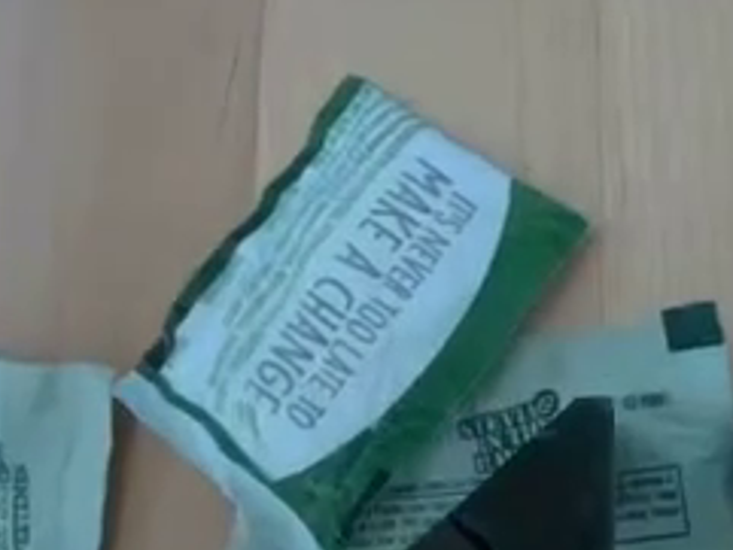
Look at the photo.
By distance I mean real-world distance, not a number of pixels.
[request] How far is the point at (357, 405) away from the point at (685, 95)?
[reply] The vector from the point at (357, 405) to the point at (685, 95) has a length of 4.8 centimetres.
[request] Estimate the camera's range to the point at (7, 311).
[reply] The distance between the lens and the point at (7, 311) is 13.5 centimetres.
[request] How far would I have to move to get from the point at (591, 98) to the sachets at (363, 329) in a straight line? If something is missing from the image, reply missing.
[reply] The distance separating the point at (591, 98) and the sachets at (363, 329) is roughly 3.5 centimetres.
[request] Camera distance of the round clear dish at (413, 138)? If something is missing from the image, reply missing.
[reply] missing
